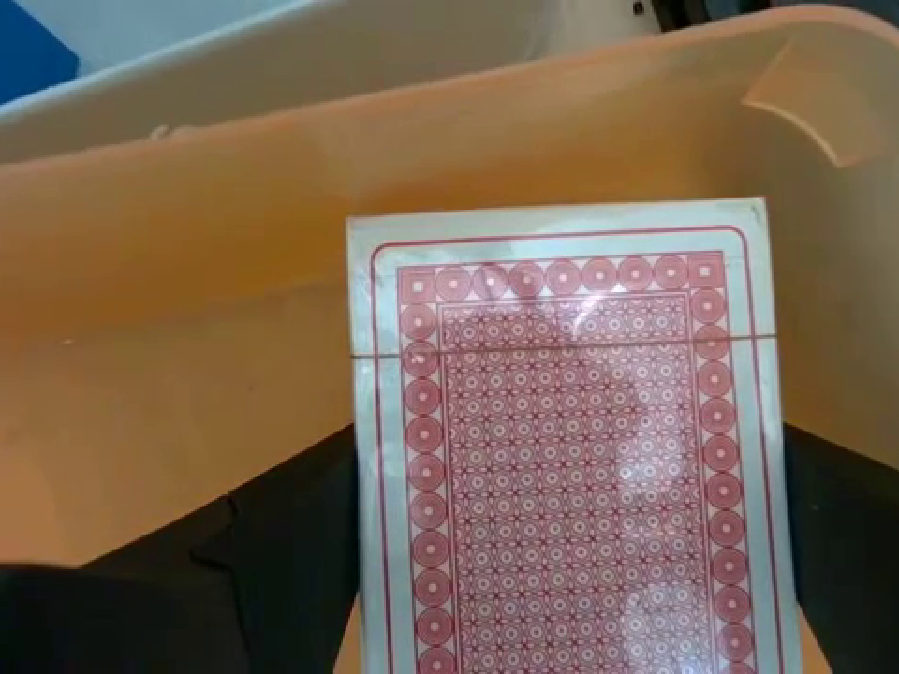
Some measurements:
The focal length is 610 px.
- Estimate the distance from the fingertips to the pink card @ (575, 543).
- ~2.3 centimetres.
